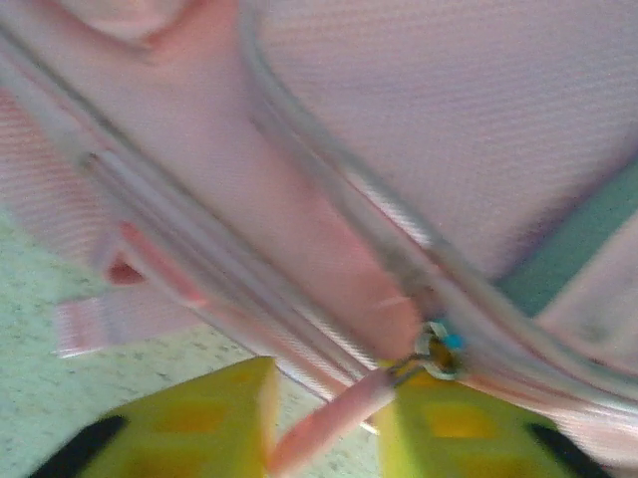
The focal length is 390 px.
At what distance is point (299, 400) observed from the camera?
7.41 inches

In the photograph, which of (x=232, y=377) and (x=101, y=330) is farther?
(x=101, y=330)

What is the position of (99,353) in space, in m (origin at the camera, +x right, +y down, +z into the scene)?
(-0.109, 0.057, 0.191)

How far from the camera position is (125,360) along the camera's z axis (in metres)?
0.19

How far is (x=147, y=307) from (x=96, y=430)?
0.14 m

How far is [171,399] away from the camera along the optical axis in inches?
2.77

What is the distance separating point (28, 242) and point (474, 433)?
0.714 feet

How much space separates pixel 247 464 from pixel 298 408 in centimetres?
13.1

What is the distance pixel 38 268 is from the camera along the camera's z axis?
0.19 meters

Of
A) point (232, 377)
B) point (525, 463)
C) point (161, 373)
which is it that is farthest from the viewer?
point (161, 373)

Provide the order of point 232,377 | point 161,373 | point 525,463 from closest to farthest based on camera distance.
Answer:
point 525,463 < point 232,377 < point 161,373

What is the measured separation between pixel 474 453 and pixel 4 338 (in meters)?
0.23

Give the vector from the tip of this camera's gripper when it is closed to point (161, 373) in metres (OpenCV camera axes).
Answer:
(-0.078, 0.032, 0.097)

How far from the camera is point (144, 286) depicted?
0.627ft

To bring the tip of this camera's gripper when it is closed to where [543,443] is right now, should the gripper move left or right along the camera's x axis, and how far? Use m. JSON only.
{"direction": "right", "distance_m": 0.033}

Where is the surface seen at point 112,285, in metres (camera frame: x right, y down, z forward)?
(-0.103, 0.023, 0.192)

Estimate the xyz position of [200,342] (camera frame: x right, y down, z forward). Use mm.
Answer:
(-58, 51, 190)

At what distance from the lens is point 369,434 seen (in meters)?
0.19

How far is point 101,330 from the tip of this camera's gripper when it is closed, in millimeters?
148

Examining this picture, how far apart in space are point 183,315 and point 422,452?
157mm

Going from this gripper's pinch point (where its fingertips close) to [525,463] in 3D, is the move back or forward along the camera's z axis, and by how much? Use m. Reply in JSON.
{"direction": "back", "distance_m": 0.037}

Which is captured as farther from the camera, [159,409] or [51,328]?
[51,328]

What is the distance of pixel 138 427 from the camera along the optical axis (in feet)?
0.20

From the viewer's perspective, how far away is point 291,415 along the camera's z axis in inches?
7.39

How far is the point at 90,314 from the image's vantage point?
0.630ft

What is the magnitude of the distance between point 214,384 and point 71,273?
0.16m
